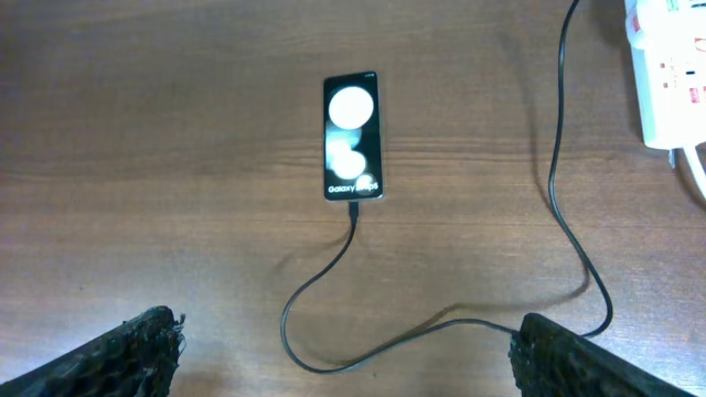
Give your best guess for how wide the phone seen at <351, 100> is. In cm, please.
7.2

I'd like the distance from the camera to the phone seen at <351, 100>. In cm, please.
45.5

